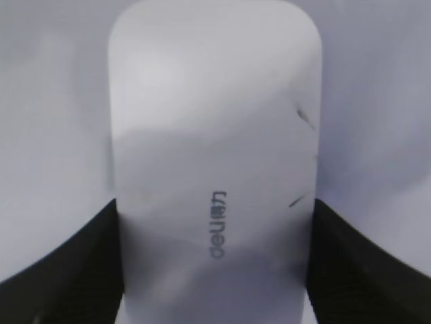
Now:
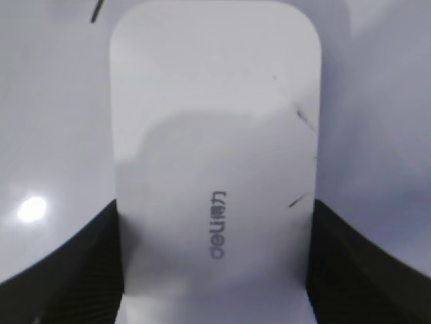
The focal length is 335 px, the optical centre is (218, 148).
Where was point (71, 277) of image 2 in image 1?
on the gripper
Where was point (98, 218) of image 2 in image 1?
on the gripper
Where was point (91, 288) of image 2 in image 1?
on the gripper
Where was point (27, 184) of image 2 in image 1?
out of view
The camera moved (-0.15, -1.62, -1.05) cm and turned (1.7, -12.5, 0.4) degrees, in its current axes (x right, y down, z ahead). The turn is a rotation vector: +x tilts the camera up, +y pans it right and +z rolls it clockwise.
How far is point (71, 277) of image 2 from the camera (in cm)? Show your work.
Same point in image 1: it moves with the camera, so can't triangulate
Depth by eye ≈ 7.3 cm
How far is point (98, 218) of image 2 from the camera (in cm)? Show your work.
Same point in image 1: it moves with the camera, so can't triangulate
Depth by eye ≈ 9.8 cm
